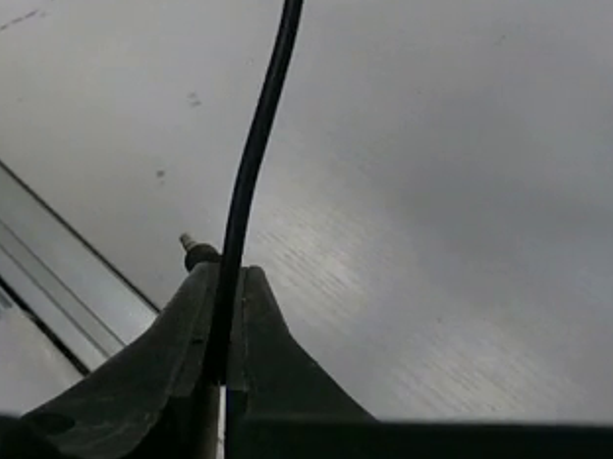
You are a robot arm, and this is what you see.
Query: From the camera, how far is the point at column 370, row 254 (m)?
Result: 0.315 meters
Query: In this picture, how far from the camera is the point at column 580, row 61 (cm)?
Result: 32.4 centimeters
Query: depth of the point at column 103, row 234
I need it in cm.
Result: 34.9 centimeters
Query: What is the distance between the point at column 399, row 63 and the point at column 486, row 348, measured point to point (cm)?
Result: 13.1 centimeters
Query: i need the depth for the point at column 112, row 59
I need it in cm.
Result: 38.5 centimeters
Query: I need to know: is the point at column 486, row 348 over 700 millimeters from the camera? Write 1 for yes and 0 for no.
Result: 0
